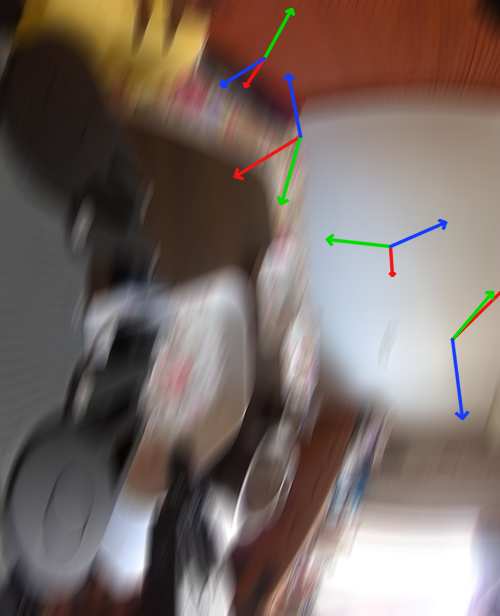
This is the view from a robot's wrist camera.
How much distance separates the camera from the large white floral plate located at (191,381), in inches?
about 8 inches
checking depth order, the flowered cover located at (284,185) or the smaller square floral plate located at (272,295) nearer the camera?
the smaller square floral plate
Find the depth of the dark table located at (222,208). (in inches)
about 15 inches
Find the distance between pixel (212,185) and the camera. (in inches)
about 14 inches
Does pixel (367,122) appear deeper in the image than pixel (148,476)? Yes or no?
yes
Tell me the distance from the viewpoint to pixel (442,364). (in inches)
about 68 inches
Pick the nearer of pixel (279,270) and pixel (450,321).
pixel (279,270)
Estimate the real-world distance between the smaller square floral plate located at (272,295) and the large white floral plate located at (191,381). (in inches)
about 13 inches
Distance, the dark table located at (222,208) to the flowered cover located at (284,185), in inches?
about 37 inches
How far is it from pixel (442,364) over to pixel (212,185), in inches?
about 86 inches
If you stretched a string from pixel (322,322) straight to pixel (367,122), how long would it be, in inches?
about 64 inches
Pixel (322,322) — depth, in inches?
about 86 inches
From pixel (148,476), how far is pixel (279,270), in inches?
about 17 inches
